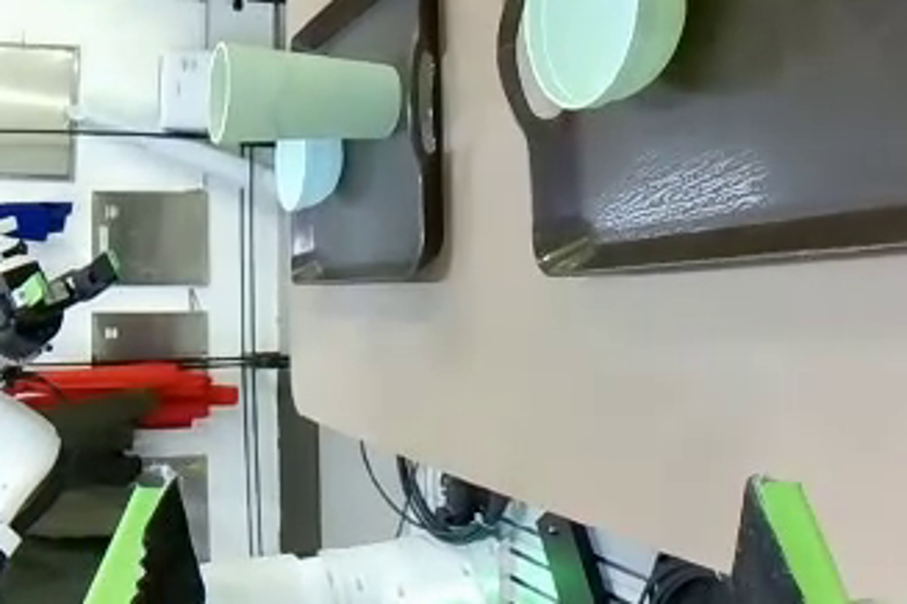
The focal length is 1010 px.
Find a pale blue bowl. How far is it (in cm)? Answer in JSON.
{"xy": [306, 164], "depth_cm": 95.0}
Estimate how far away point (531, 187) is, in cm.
61.6
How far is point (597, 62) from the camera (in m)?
0.500
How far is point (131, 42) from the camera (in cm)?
392.4
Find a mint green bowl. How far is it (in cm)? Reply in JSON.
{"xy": [600, 26], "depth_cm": 50.5}
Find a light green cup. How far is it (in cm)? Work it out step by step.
Position in the image: (267, 95)
Endpoints: (305, 54), (305, 137)
Apparent span = 137 - 54 = 83 px
Actual span ~ 7.0 cm
Distance from the camera = focal length * actual span / apparent span = 1010 * 7.0 / 83 = 85.2 cm
